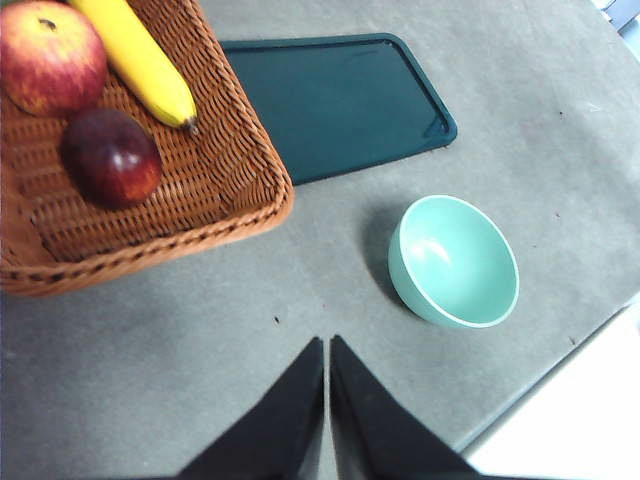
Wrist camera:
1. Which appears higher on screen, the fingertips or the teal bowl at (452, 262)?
The teal bowl at (452, 262)
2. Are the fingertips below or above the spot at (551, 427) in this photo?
Above
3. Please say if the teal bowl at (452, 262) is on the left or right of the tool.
right
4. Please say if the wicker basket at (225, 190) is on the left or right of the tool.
left
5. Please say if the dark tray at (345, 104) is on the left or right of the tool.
right
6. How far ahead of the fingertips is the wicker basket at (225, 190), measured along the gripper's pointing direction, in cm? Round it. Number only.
25
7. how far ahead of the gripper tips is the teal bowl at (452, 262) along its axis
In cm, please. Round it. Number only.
31
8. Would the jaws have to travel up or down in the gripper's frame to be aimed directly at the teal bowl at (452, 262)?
down
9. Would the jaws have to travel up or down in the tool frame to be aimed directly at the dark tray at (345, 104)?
up
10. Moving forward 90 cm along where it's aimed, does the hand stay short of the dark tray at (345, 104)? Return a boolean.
False
